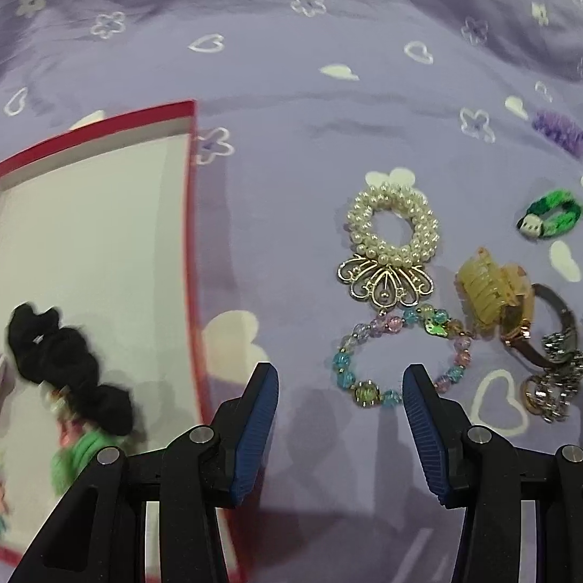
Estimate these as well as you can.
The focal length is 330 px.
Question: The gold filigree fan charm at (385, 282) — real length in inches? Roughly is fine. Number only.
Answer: 2

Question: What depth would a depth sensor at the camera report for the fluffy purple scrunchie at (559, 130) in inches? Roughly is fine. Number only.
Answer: 12

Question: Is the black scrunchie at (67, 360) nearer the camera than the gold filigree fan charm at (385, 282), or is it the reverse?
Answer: black scrunchie

